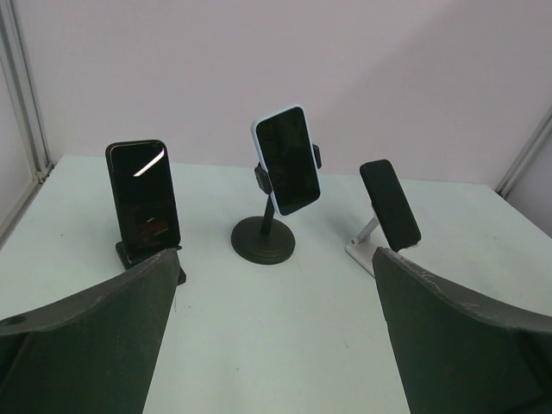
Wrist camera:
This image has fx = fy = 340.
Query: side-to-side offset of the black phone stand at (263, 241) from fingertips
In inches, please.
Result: Left: 0.9 inches
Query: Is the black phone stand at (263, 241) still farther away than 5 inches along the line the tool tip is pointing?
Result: Yes
